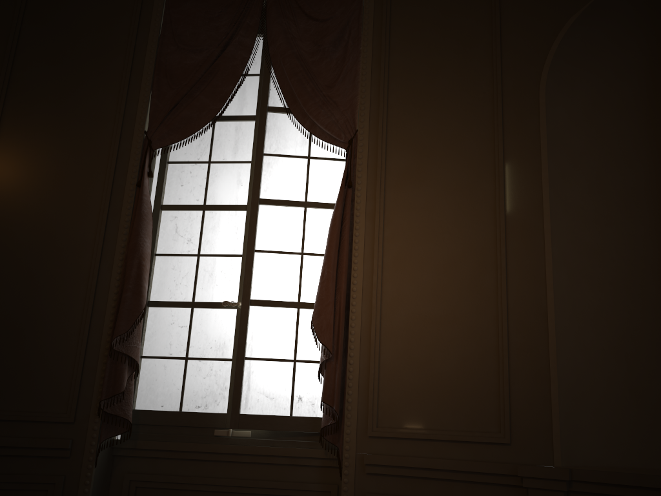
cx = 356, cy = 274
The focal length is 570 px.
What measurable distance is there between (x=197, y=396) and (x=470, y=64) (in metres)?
2.42

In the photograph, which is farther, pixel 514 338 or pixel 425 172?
pixel 425 172

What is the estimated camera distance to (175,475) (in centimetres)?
319

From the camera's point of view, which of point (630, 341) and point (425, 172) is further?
point (425, 172)

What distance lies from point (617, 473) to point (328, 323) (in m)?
1.48

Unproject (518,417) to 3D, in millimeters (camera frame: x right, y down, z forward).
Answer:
(723, 642, 2570)

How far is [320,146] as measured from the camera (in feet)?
11.7

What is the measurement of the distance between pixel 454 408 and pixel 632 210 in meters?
1.34

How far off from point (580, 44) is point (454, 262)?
4.29 ft

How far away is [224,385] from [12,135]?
6.20 feet

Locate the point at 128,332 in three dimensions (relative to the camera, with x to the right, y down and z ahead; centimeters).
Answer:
(-124, 31, 310)

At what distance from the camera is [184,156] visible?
3702mm

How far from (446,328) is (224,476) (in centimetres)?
149

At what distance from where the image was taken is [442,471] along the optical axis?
265 centimetres

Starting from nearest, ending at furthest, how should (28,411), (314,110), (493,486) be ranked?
(493,486), (28,411), (314,110)

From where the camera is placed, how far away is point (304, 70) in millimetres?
3520

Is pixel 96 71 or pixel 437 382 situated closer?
pixel 437 382

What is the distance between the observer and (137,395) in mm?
3329

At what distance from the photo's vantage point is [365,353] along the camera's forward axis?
297 cm

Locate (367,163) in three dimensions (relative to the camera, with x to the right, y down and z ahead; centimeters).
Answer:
(6, -63, 325)

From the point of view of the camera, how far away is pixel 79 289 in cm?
319

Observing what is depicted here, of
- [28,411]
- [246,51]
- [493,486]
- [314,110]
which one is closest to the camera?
[493,486]

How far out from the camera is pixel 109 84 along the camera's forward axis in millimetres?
3513
